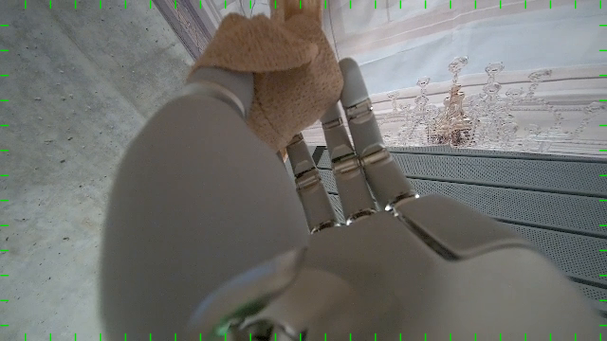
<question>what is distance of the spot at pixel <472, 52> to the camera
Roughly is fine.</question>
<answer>about 13 inches</answer>
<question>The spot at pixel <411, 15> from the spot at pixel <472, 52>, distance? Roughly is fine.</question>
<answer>about 5 inches</answer>
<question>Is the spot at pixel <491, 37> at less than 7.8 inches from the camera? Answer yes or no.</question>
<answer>no</answer>
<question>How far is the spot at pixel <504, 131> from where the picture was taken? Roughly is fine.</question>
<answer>about 16 inches</answer>
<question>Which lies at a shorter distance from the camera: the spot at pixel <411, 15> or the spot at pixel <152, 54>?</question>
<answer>the spot at pixel <411, 15></answer>
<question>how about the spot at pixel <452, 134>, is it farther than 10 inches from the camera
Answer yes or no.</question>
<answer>yes</answer>
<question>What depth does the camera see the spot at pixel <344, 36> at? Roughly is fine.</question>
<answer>about 15 inches</answer>
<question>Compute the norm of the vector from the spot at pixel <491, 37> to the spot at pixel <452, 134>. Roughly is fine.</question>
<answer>about 8 inches</answer>
